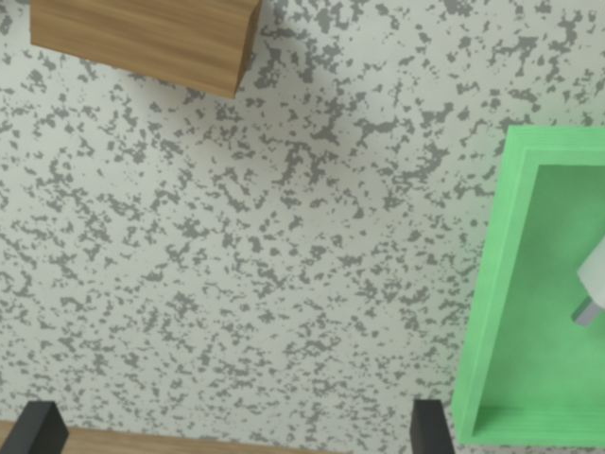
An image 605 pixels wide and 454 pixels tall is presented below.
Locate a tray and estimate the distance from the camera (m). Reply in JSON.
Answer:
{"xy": [537, 333], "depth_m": 0.250}

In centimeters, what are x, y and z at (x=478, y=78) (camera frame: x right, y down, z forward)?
(6.3, -5.3, 19.1)

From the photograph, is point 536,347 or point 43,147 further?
point 536,347

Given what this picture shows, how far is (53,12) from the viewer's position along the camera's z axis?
15.1 cm

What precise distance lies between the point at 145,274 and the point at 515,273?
0.536 ft

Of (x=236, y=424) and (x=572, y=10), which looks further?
(x=236, y=424)

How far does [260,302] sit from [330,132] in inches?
3.52

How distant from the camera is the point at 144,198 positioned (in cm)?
22.4

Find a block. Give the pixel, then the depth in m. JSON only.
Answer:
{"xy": [155, 37], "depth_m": 0.153}

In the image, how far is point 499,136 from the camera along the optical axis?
20.2 cm

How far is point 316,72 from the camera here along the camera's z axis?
0.633ft

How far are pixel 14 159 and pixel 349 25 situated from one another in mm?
140

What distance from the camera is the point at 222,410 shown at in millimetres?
293

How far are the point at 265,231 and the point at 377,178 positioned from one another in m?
0.053

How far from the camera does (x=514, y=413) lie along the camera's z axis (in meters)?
0.273

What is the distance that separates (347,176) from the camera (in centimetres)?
21.4

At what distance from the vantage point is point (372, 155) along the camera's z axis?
0.209 metres

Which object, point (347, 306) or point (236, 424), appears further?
point (236, 424)

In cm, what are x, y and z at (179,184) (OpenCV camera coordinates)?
(-5.0, -1.7, 22.0)
